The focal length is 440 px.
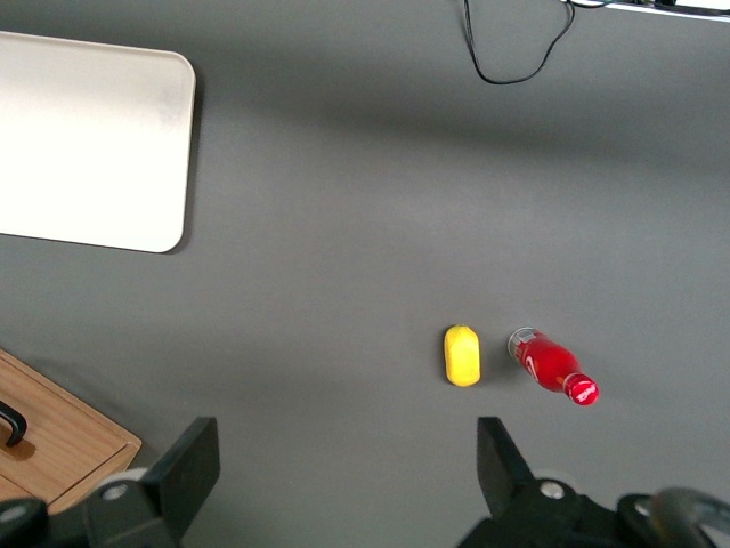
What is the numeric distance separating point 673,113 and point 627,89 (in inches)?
2.71

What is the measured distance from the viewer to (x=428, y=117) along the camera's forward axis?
1.906ft

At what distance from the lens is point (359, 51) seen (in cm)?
57.5

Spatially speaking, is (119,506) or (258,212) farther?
(258,212)

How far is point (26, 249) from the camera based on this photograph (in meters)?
0.607

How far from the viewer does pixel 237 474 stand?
631 mm

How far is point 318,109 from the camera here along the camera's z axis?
0.582m

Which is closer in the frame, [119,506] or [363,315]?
[119,506]

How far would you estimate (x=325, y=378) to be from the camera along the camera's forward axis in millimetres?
615

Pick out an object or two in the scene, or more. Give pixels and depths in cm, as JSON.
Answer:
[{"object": "cream-white tray", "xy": [81, 148], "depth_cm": 59.3}, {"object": "coke bottle", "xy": [550, 365], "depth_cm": 47.5}, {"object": "yellow lemon", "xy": [461, 355], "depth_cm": 56.0}]

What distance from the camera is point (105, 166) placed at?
23.38 inches

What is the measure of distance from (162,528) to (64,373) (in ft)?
2.236

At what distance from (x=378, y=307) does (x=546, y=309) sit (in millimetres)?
232

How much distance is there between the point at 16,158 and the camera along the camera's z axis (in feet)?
1.955

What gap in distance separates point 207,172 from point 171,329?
0.223m

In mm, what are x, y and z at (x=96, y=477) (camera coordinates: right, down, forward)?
(-334, 248, 531)

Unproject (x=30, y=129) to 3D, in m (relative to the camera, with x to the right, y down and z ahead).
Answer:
(-0.463, -0.197, 0.592)
